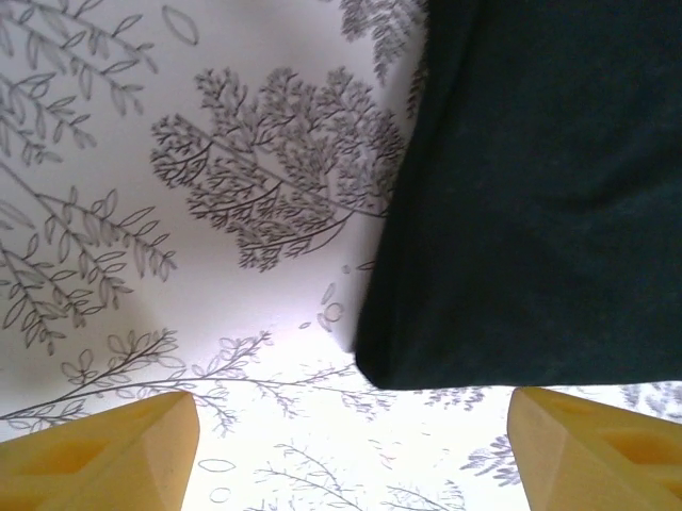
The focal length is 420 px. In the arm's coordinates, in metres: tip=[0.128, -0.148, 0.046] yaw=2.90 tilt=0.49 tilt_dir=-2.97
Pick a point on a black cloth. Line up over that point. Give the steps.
Black cloth: at (534, 193)
Spot straight below the gripper: (297, 341)
Error right in the picture ≈ 0.088 m
Error up in the picture ≈ 0.040 m
Picture right, in the arm's axes = (cos(yaw), sin(yaw)) = (cos(2.90), sin(2.90)) = (-0.971, 0.239)
Picture up, in the arm's axes = (-sin(yaw), cos(yaw)) = (-0.239, -0.971)
Move = error right × picture right + error up × picture up = 0.088 × (-0.971, 0.239) + 0.040 × (-0.239, -0.971) = (-0.095, -0.018) m
Target = tip + move = (0.128, -0.148) + (-0.095, -0.018) = (0.033, -0.166) m
Length of the move = √((-0.095)² + (-0.018)²) = 0.097 m
Lined up before moving (within 0.02 m)? 0.097 ≥ 0.02, so no
